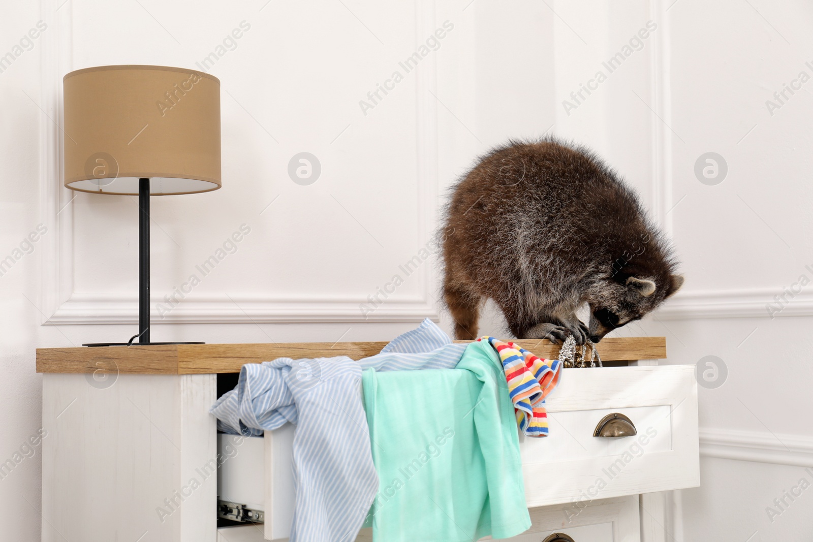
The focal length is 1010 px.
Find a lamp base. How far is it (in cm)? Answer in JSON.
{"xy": [139, 344], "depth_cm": 170.2}
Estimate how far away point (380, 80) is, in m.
2.30
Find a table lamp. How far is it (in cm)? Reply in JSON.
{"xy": [142, 144], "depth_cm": 168.2}
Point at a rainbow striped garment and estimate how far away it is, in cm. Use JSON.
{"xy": [528, 384], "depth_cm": 152.1}
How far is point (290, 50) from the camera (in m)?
2.17
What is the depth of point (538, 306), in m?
1.77
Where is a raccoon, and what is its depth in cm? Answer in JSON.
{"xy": [551, 245], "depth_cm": 172.7}
